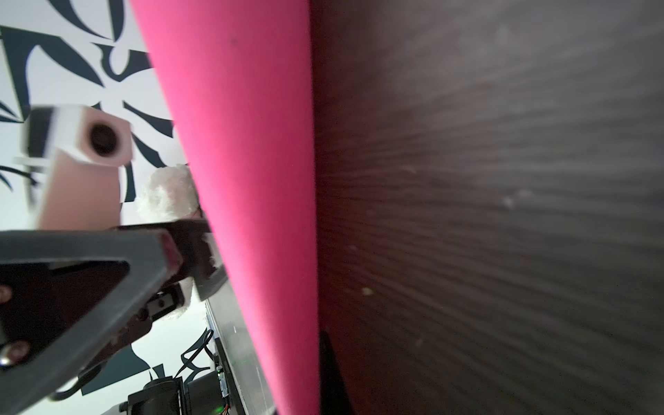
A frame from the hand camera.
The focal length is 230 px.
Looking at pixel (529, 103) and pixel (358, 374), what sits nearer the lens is pixel (529, 103).
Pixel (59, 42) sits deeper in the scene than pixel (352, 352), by 14.8 inches.
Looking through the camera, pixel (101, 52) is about 20.3 inches away.
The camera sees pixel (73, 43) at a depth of 19.3 inches.
